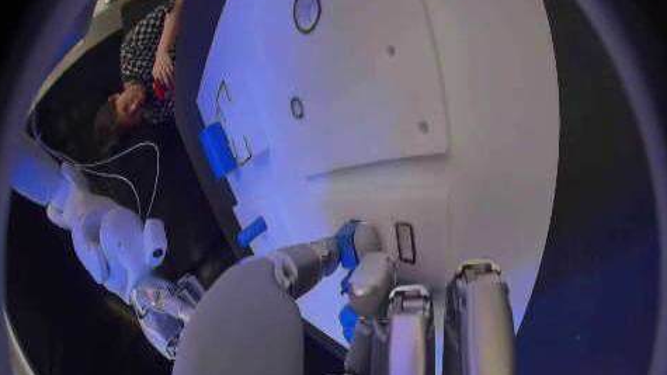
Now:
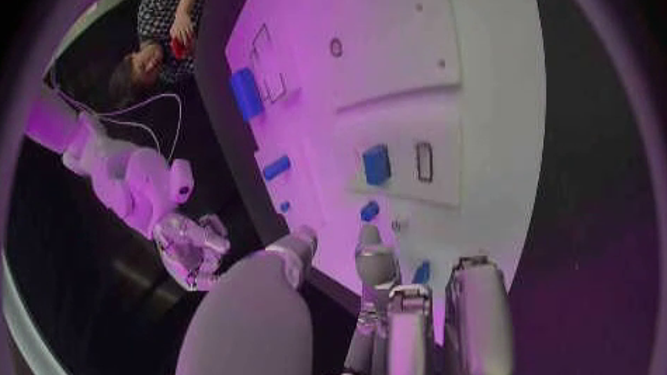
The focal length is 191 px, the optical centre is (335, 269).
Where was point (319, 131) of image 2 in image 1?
[291, 197]
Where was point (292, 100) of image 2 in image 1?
[262, 160]
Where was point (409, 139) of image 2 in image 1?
[387, 217]
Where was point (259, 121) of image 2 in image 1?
[234, 176]
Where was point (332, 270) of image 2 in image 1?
[319, 324]
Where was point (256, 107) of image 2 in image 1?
[228, 165]
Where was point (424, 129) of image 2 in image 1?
[404, 207]
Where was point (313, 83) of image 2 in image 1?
[280, 146]
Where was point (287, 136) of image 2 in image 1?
[261, 197]
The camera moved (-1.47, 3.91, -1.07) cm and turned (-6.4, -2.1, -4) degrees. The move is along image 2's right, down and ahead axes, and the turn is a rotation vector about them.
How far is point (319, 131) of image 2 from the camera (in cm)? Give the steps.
Match in image 1: (291, 197)
Lens distortion: too large to triangulate
Depth ~ 18.4 cm
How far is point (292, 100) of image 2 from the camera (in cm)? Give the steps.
Match in image 1: (262, 160)
Lens distortion: too large to triangulate
Depth ~ 18.7 cm
